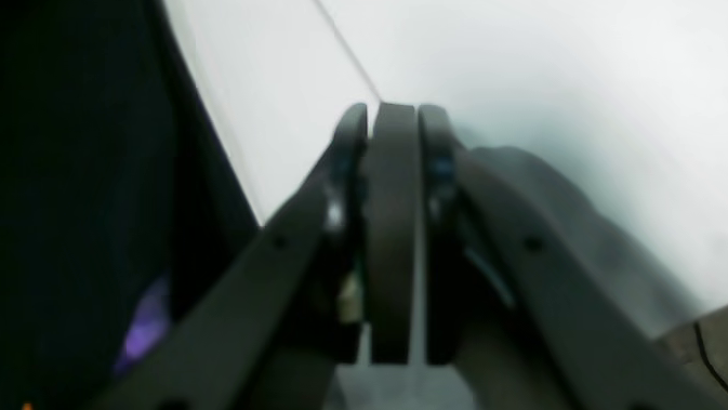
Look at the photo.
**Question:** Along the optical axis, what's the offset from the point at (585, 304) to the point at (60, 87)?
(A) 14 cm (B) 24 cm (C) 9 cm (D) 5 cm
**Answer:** (A) 14 cm

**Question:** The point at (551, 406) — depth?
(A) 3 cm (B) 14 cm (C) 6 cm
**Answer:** (C) 6 cm

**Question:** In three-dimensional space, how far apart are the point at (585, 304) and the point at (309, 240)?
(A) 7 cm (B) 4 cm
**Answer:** (B) 4 cm

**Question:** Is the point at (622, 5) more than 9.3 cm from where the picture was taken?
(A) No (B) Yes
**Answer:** (B) Yes

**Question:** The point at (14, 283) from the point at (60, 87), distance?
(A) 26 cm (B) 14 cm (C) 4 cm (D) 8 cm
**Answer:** (D) 8 cm

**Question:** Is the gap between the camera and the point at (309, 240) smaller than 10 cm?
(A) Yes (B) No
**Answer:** (A) Yes

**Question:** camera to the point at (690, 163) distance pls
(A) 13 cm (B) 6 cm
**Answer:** (A) 13 cm

